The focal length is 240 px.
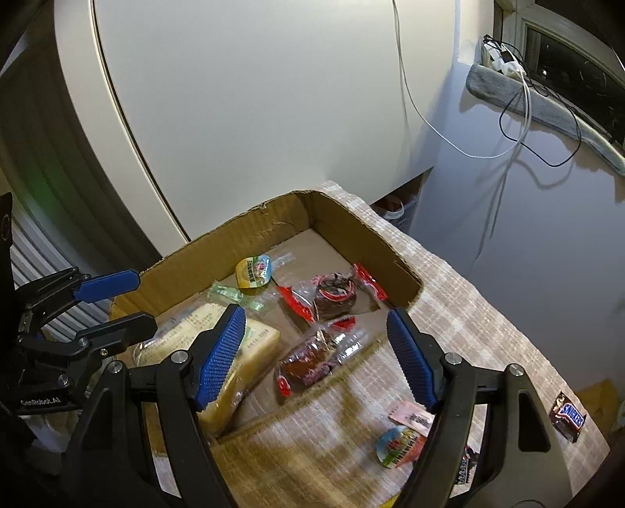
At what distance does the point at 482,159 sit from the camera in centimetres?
46.7

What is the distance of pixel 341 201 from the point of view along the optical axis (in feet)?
1.096

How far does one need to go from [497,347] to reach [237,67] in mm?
405

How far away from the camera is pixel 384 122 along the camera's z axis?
38.1 cm

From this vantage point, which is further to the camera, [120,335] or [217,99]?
[217,99]

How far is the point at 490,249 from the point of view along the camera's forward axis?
1.857 ft

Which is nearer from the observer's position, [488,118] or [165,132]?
[165,132]

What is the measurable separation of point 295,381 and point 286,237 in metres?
0.177

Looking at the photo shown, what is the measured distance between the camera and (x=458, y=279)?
0.792 feet

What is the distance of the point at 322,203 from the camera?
0.858ft

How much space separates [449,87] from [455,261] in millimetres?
553

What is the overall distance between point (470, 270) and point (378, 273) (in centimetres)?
64.3

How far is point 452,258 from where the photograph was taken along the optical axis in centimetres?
72.8

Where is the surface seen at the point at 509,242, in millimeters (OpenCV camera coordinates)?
(534, -11, 497)

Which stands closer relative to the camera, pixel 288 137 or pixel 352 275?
pixel 352 275

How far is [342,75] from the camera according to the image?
0.272 meters

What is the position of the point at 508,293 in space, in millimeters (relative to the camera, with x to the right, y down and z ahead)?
(606, 145, 558)
